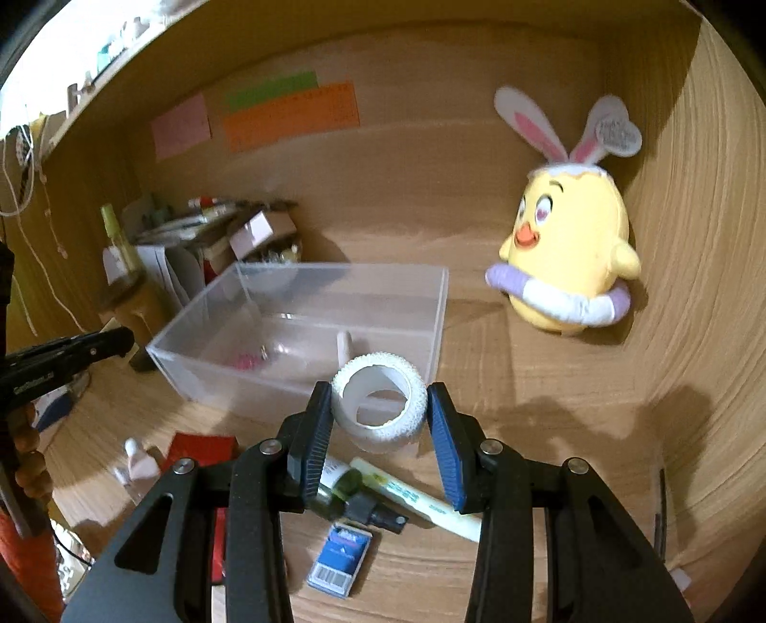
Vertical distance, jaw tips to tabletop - 104 mm.
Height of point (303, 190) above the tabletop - 133 mm.
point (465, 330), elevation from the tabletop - 0 mm.
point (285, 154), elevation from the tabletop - 191 mm.
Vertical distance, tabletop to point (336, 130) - 212 mm.
